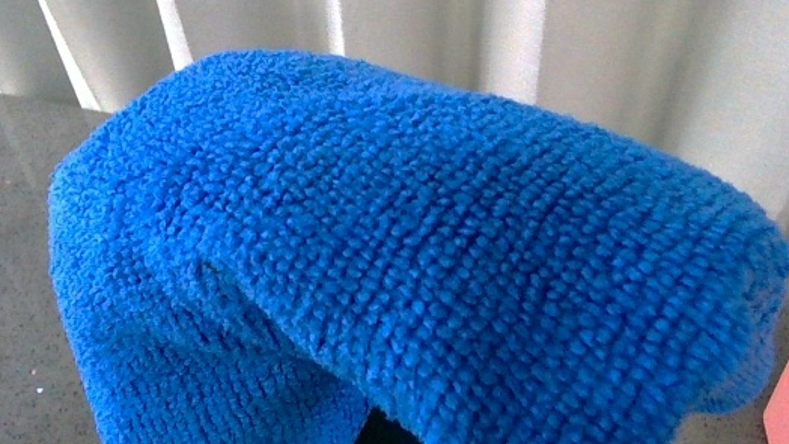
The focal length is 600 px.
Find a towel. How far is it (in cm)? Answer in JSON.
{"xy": [399, 285], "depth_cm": 6.7}
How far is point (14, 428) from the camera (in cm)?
37.2
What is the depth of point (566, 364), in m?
0.06
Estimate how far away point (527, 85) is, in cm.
46.8
